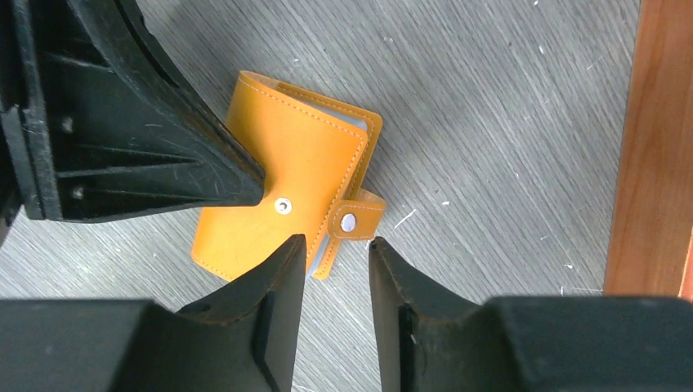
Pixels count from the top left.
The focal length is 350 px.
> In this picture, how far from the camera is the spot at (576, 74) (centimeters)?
I'd estimate 17.6 centimeters.
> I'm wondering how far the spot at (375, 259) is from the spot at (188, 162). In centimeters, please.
~8.2 centimeters
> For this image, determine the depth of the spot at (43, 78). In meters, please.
Close to 0.096 meters.
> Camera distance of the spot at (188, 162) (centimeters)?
That's 13.9 centimeters.
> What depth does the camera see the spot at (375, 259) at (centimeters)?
That's 11.9 centimeters.
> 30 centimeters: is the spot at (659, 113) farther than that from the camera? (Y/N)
N
